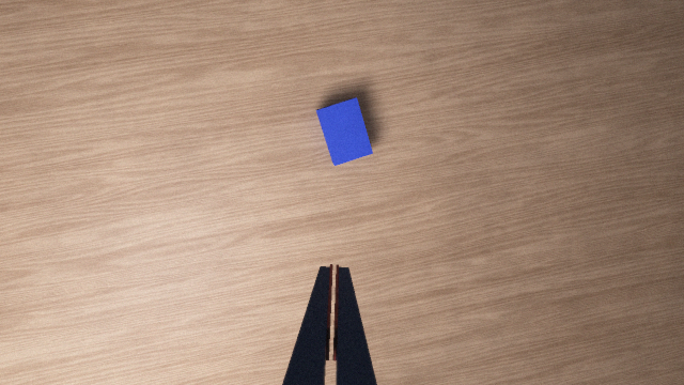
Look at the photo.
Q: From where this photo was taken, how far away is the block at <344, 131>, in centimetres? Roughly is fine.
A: It's about 33 centimetres away.
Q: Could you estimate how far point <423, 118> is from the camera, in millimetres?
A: Roughly 355 millimetres from the viewpoint.
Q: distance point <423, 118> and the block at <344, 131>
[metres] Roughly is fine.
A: Around 0.08 metres.
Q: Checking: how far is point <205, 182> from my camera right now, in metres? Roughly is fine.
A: Somewhere near 0.35 metres.
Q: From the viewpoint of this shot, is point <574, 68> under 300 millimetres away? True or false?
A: False
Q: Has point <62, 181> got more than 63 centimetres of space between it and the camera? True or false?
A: False
